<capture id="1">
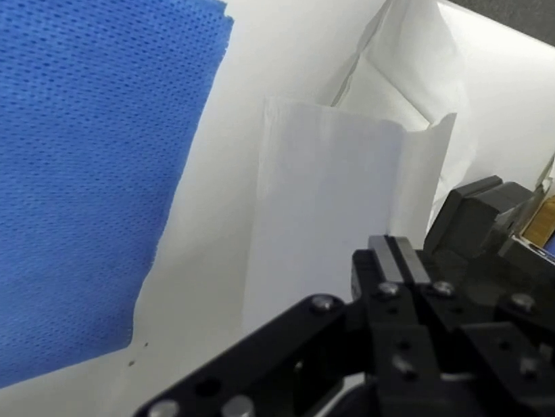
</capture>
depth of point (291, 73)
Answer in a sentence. The z-distance from the camera to point (291, 73) is 12.2 in.
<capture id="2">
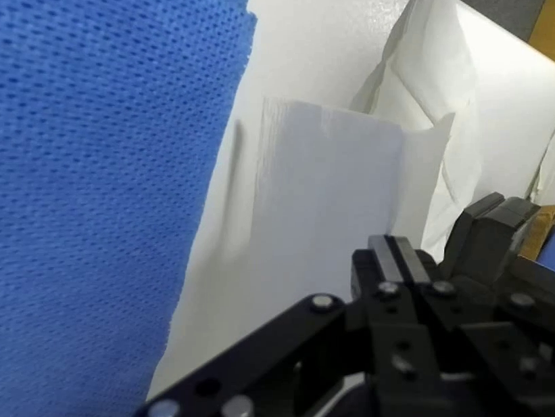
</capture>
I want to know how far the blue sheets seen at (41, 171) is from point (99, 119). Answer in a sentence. A string stretched from the blue sheets seen at (41, 171) to point (99, 119) would measure 1.0 in.
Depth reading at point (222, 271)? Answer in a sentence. Point (222, 271) sits 10.0 in from the camera.
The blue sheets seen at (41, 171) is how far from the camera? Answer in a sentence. The blue sheets seen at (41, 171) sits 6.0 in from the camera.
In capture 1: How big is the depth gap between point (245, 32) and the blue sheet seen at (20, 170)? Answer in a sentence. Behind the blue sheet seen at (20, 170), at a greater camera distance, sits point (245, 32), by 1.8 in.
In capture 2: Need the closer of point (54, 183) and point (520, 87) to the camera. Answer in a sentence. Of point (54, 183) and point (520, 87), the shallower in depth is point (54, 183).
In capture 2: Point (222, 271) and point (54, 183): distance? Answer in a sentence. The 3D distance between point (222, 271) and point (54, 183) comes to 4.5 in.
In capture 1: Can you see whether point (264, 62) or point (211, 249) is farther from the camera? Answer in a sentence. Comparing point (211, 249) and point (264, 62), the more distant object is point (211, 249).
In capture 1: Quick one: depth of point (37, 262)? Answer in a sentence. The distance between the lens and point (37, 262) is 10.0 in.
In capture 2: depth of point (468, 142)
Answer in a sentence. Point (468, 142) sits 19.9 in from the camera.
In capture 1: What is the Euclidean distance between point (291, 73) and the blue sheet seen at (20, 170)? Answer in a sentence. The estimated distance from the blue sheet seen at (20, 170) to point (291, 73) is 6.8 in.
